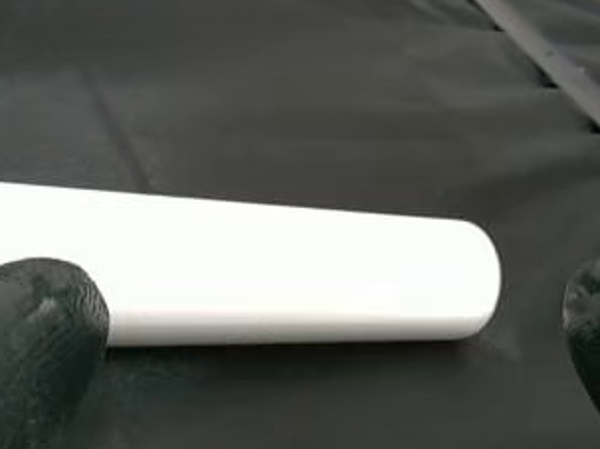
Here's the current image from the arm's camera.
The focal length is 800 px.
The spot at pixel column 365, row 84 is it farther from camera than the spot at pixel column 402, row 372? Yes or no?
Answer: yes
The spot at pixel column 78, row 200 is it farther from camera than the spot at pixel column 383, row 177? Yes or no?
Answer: no
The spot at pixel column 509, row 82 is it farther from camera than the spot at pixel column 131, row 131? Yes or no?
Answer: yes
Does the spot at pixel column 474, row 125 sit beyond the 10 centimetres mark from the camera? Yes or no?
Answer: yes
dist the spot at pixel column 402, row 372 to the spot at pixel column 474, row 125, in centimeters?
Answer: 12.3
